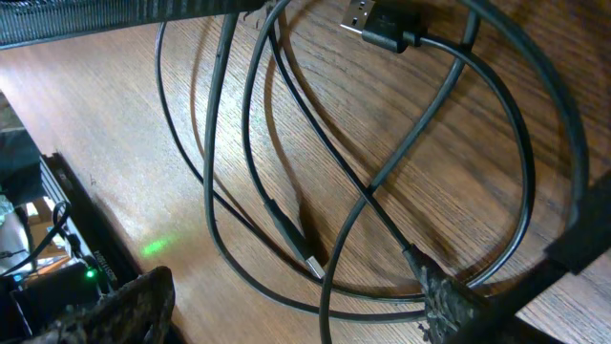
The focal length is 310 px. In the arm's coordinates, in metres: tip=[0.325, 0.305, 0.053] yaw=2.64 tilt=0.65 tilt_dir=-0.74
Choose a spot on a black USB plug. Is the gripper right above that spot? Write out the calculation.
Black USB plug: at (389, 25)
Going straight down, the gripper lands at: (380, 220)
Offset right in the picture ≈ 0.000 m
Offset up in the picture ≈ 0.080 m
Picture right, in the arm's axes = (cos(yaw), sin(yaw)) = (cos(2.64), sin(2.64)) = (-0.877, 0.481)
Picture up, in the arm's axes = (-sin(yaw), cos(yaw)) = (-0.481, -0.877)
Move = offset right * picture right + offset up * picture up = 0.000 * (-0.877, 0.481) + 0.080 * (-0.481, -0.877) = (-0.038, -0.070) m
Target = tip + move = (0.325, 0.305) + (-0.038, -0.070) = (0.287, 0.235) m
Distance to move = sqrt((-0.038)^2 + (-0.070)^2) = 0.080 m
Lined up (within 0.02 m)? 0.080 >= 0.02, so no
